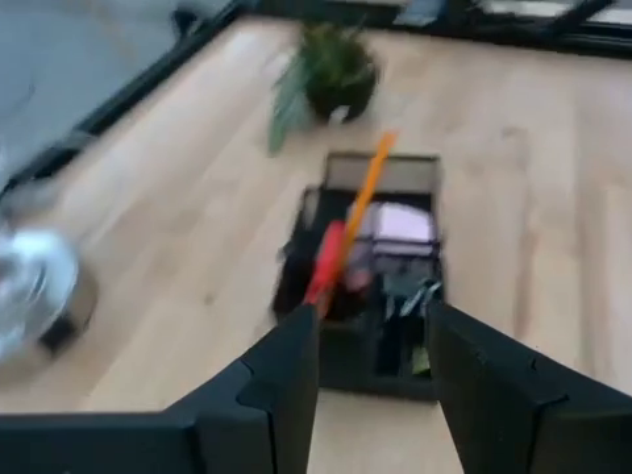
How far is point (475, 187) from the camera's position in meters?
0.423

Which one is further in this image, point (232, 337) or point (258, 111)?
point (258, 111)

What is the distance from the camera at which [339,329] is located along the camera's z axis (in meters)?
0.223

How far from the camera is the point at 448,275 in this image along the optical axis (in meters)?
0.356

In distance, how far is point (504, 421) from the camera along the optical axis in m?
0.065

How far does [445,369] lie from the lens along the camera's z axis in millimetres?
89

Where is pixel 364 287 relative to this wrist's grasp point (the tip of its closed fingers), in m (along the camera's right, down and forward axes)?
(0.014, 0.009, 0.133)

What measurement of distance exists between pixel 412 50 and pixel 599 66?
9.93 inches

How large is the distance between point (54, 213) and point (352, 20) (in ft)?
1.671

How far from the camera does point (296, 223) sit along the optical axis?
271 millimetres

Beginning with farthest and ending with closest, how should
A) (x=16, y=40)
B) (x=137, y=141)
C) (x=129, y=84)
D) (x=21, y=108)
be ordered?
1. (x=16, y=40)
2. (x=21, y=108)
3. (x=129, y=84)
4. (x=137, y=141)

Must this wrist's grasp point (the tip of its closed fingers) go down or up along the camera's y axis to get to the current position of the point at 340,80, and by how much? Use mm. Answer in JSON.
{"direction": "up", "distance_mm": 184}

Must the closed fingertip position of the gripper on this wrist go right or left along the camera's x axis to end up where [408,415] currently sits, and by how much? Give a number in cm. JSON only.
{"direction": "right", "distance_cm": 4.9}

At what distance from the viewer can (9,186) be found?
1.425 ft

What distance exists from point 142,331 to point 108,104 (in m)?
0.339

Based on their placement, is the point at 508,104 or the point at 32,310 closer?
the point at 32,310

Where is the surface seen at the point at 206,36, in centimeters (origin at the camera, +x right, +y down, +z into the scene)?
(-17.2, -31.4, 67.2)

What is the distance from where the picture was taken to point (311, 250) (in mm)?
256

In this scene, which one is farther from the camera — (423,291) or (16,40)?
(16,40)

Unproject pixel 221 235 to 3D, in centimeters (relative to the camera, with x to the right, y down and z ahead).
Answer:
(-8.8, -0.2, 40.4)

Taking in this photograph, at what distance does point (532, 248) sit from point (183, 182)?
0.350 m

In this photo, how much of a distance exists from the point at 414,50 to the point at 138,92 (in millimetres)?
388

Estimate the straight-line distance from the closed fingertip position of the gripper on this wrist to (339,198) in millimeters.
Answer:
183

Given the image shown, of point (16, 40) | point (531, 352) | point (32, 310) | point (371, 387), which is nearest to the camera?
point (531, 352)

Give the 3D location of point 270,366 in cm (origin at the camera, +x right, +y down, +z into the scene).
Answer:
(-0.8, 2.2, 7.1)

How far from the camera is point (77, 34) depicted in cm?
280.4

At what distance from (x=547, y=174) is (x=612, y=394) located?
16.83 inches
